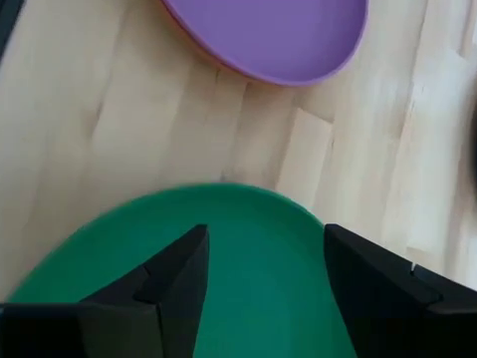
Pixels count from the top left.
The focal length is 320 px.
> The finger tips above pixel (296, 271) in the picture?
yes
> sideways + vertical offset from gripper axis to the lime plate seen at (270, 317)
right: 11 millimeters; down: 129 millimeters
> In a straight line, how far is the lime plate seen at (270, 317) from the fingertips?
162 millimeters
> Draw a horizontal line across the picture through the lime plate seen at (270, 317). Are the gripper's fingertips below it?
no
